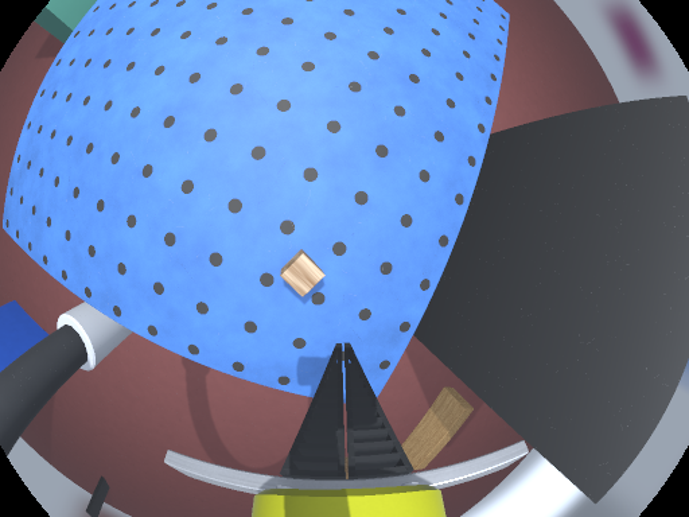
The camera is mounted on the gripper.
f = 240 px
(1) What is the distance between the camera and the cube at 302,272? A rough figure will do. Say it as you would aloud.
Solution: Twenty-two centimetres.
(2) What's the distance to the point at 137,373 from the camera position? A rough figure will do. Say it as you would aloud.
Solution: Eighty-three centimetres.
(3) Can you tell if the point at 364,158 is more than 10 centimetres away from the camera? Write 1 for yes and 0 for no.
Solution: 1
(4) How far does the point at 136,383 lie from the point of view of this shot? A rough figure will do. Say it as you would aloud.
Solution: Eighty-four centimetres.
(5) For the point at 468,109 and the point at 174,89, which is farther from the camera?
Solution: The point at 468,109.
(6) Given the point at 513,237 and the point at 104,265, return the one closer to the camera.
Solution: The point at 104,265.
